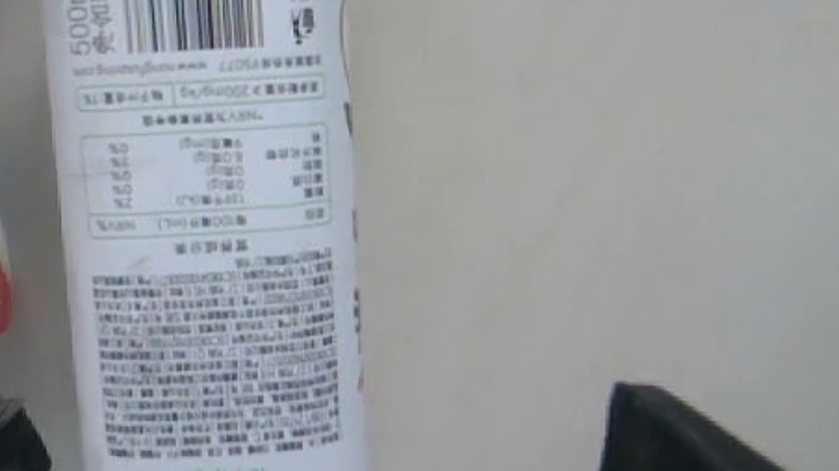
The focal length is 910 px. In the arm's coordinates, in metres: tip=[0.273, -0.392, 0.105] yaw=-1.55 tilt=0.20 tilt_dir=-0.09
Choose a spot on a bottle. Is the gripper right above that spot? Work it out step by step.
Bottle: at (206, 223)
Spot straight below the gripper: (297, 319)
Gap right in the picture ~ -0.018 m
Gap up in the picture ~ 0.018 m
Picture right, in the arm's axes = (cos(yaw), sin(yaw)) = (cos(-1.55), sin(-1.55)) = (0.021, -1.000)
Picture up, in the arm's axes = (-sin(yaw), cos(yaw)) = (1.000, 0.021)
Move = gap right * picture right + gap up * picture up = -0.018 * (0.021, -1.000) + 0.018 * (1.000, 0.021) = (0.018, 0.018) m
Goal = tip + move = (0.273, -0.392) + (0.018, 0.018) = (0.291, -0.374) m
Distance to move = sqrt(0.018**2 + 0.018**2) = 0.025 m
Lined up (within 0.02 m)? 0.025 >= 0.02, so no
